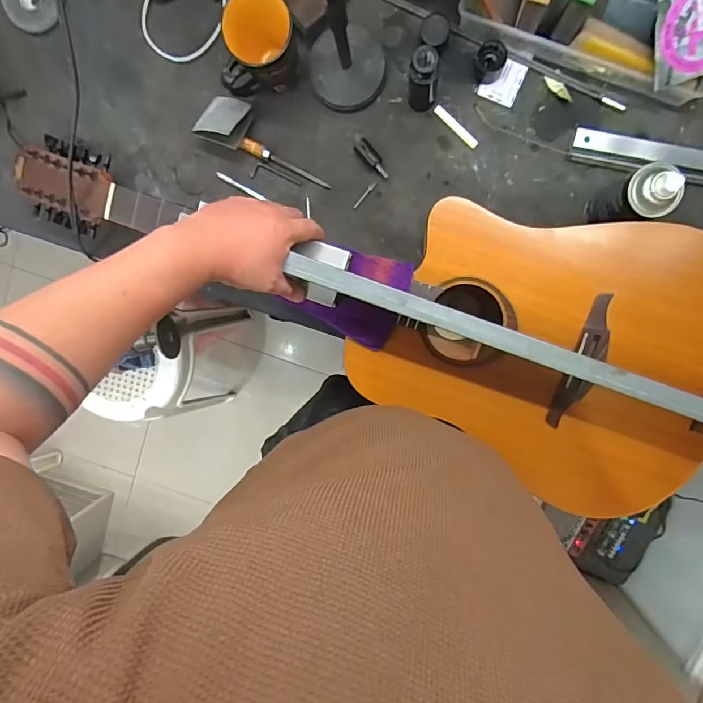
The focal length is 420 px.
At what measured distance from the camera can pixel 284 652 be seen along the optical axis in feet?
0.527

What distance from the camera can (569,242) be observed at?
518 mm

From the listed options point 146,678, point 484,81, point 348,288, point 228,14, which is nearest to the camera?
point 146,678

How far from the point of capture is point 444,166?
2.112ft

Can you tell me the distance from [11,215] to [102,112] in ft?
0.772

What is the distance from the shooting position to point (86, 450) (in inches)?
62.71

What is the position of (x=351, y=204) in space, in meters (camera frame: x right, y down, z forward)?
(0.002, -0.226, 0.663)

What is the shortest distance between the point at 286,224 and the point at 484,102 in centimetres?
37.8

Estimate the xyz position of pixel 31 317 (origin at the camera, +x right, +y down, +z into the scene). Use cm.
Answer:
(-24.2, -2.5, 33.1)

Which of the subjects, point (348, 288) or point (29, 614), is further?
point (348, 288)

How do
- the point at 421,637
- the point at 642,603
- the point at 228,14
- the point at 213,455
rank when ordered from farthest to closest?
the point at 213,455, the point at 642,603, the point at 228,14, the point at 421,637

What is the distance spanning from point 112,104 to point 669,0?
77.5cm

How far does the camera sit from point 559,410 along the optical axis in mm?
537

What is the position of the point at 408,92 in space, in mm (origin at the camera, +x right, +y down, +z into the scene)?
(85, -375, 629)

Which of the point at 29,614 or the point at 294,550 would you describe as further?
the point at 294,550

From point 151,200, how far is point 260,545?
21.13 inches

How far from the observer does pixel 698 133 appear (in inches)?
24.26

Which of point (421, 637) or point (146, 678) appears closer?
point (146, 678)

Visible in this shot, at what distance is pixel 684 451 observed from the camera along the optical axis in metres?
0.535

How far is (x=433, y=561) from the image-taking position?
0.741 ft

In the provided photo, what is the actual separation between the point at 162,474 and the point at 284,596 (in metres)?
1.561

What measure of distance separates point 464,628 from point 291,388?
1.367 metres

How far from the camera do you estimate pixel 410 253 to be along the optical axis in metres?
0.670
